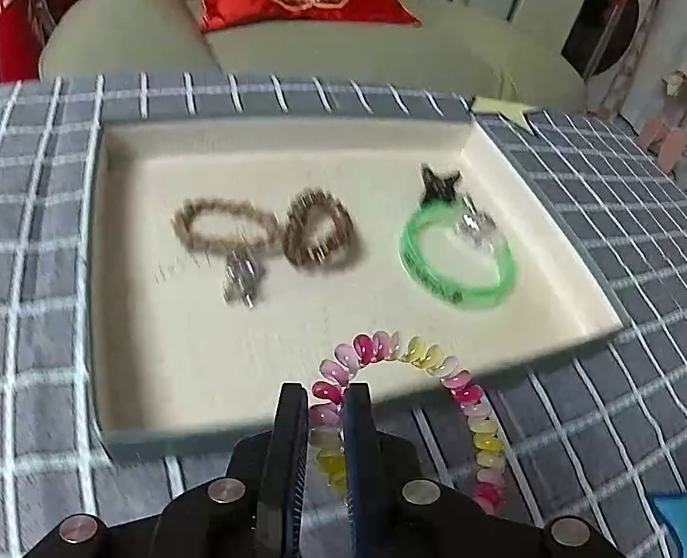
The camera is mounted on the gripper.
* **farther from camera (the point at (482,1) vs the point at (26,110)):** The point at (482,1).
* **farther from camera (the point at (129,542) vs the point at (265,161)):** The point at (265,161).
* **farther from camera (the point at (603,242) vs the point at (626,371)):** The point at (603,242).
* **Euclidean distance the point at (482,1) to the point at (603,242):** 99 cm.
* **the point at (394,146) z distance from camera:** 36 cm.
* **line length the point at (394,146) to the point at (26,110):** 30 cm.
